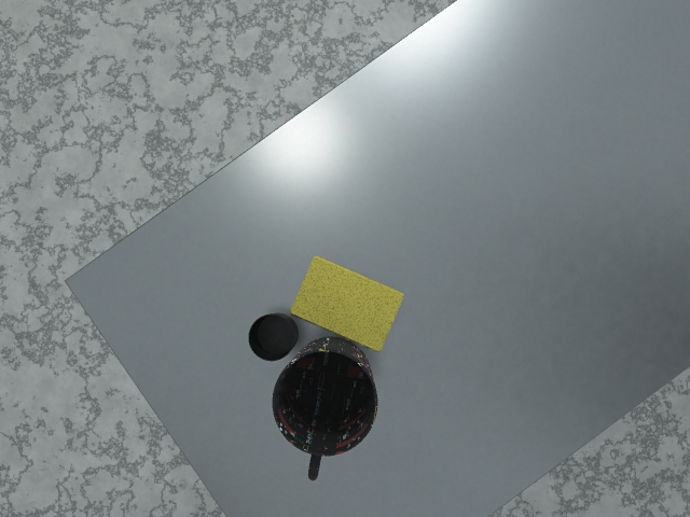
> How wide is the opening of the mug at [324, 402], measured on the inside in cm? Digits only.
9
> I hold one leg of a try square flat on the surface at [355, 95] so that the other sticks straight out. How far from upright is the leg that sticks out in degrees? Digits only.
0
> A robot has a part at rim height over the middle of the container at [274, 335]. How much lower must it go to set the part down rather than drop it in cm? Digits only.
4
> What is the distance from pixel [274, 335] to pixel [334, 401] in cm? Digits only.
10
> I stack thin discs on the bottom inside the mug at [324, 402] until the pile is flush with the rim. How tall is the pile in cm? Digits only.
12
